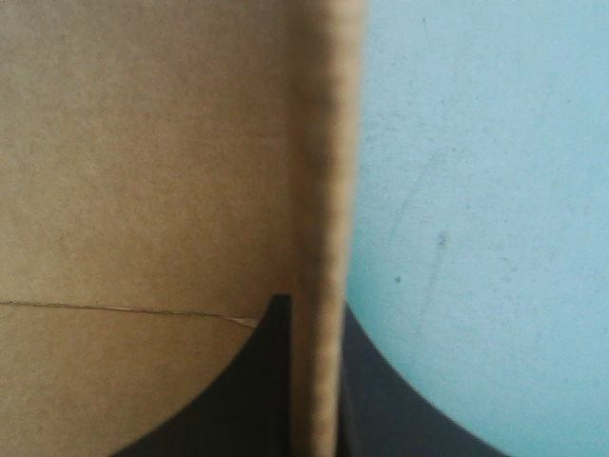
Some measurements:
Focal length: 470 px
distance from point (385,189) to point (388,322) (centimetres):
8.4
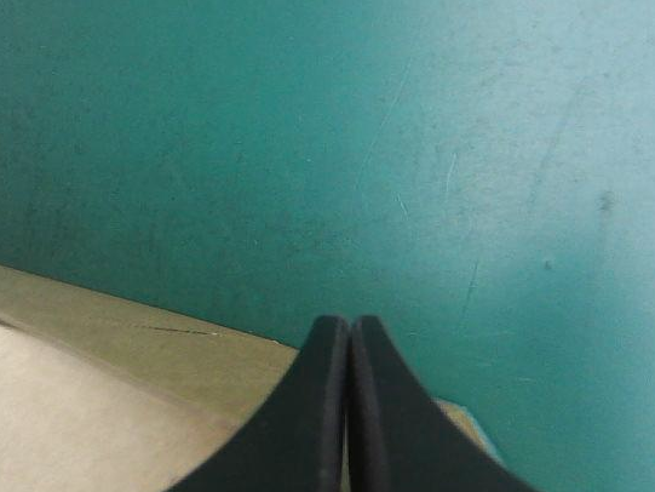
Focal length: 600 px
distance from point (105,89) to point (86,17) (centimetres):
5.1
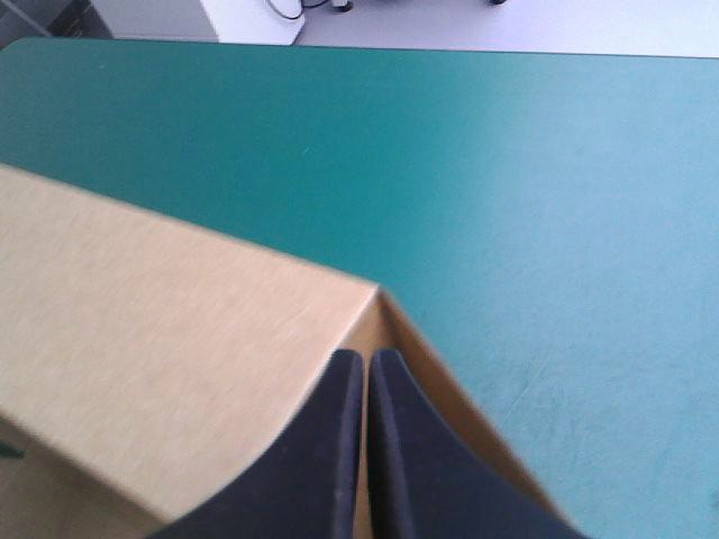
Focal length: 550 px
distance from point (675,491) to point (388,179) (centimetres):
30.0
